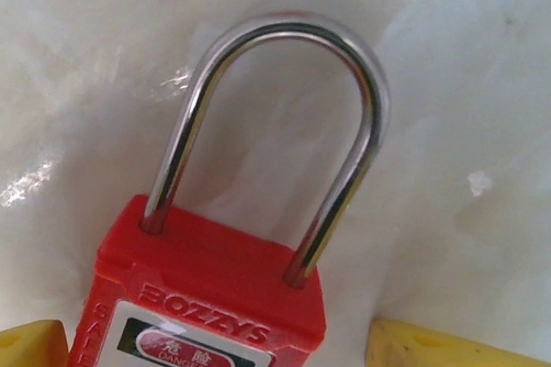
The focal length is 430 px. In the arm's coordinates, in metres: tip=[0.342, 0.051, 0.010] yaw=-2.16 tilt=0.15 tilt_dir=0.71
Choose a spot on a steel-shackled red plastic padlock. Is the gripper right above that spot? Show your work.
Steel-shackled red plastic padlock: pixel (203, 333)
Going straight down, the gripper lands at: (217, 341)
Offset right in the picture ≈ -0.001 m
Offset up in the picture ≈ 0.017 m
Picture right, in the arm's axes = (cos(yaw), sin(yaw)) = (cos(-2.16), sin(-2.16)) = (-0.556, -0.831)
Picture up, in the arm's axes = (-sin(yaw), cos(yaw)) = (0.831, -0.556)
Move = offset right × picture right + offset up × picture up = -0.001 × (-0.556, -0.831) + 0.017 × (0.831, -0.556) = (0.015, -0.009) m
Target = tip + move = (0.342, 0.051) + (0.015, -0.009) = (0.357, 0.042) m
Length of the move = √(0.015² + (-0.009)²) = 0.017 m
Lined up (within 0.02 m)? 0.017 < 0.02, so yes
